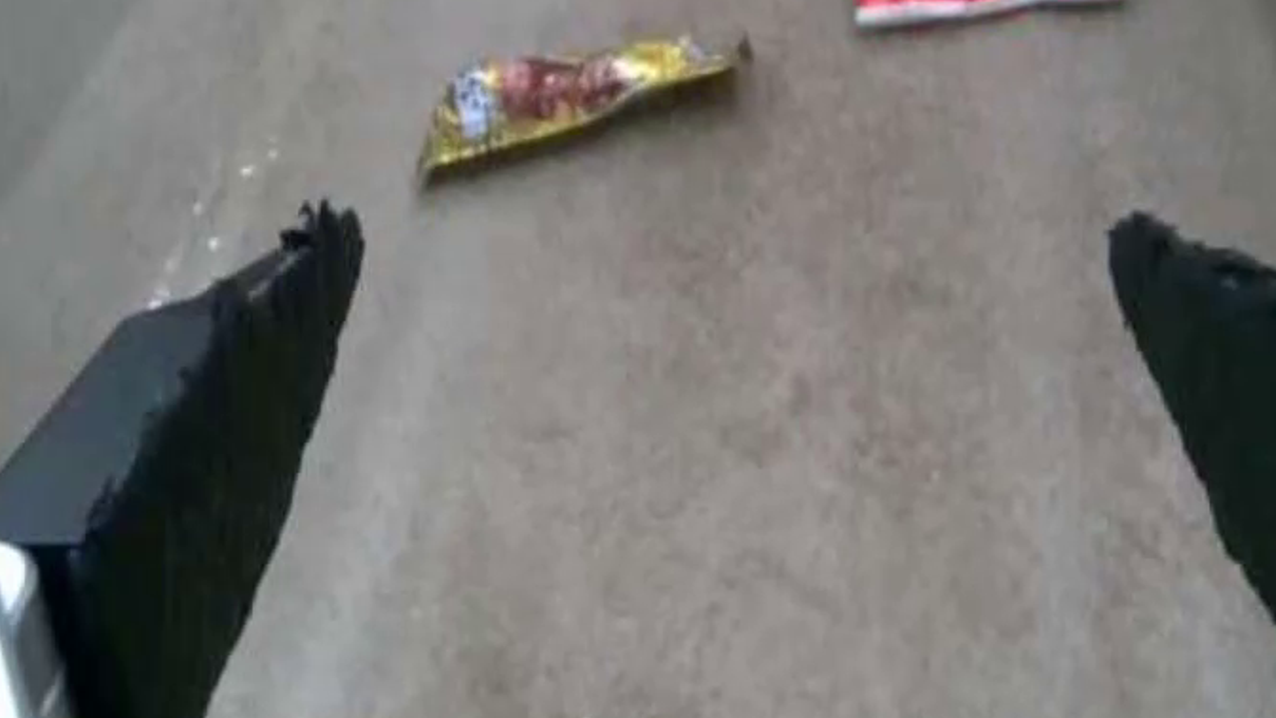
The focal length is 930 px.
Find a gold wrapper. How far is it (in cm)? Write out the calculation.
Position in the image: (502, 105)
Edge pixels: (432, 126), (702, 46)
Size in the image = sqrt((702 - 432)^2 + (126 - 46)^2) = 282 px
Actual size: about 16.7 cm
Distance from the camera = focal length * actual size / size in the image = 930 * 16.7 / 282 = 55.1 cm
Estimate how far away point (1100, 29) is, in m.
0.541
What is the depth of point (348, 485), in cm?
44.0
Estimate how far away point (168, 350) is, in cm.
8.9
